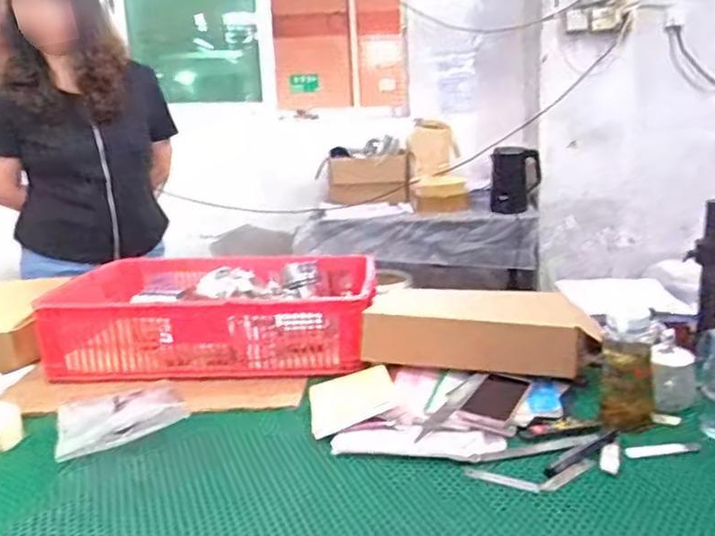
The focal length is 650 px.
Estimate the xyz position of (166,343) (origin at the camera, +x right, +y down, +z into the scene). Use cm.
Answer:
(-34.7, 13.8, 120.0)

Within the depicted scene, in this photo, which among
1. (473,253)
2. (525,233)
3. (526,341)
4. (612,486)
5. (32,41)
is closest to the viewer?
(612,486)

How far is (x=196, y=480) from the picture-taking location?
86.0 cm

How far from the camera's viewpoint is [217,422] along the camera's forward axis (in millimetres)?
992

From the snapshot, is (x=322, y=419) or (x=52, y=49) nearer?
(x=322, y=419)

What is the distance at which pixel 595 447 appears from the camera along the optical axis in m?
0.886

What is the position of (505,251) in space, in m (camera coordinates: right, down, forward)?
(0.639, -0.072, 2.768)

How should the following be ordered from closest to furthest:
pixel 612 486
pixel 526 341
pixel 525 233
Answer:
pixel 612 486
pixel 526 341
pixel 525 233

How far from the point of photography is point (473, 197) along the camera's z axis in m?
2.766

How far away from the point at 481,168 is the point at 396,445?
1.958 m

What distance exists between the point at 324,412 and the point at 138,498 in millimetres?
419

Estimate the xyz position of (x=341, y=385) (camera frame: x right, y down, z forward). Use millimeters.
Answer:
(-28, 209, 1155)

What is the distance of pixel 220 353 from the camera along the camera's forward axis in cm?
119.0

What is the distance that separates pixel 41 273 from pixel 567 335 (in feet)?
4.408

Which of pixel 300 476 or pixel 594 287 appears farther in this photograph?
pixel 594 287

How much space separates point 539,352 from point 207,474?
1.846ft

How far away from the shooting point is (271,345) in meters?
1.183

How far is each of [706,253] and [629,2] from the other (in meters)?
1.521

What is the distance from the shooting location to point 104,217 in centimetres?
166.3

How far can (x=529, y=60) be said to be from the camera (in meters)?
2.633

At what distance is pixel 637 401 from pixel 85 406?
2.739ft

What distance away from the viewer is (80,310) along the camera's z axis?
1.197 metres
